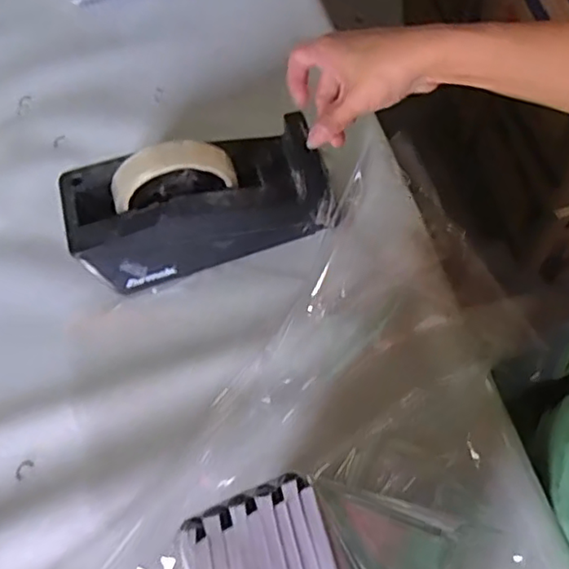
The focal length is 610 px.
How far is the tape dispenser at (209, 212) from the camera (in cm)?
48.6
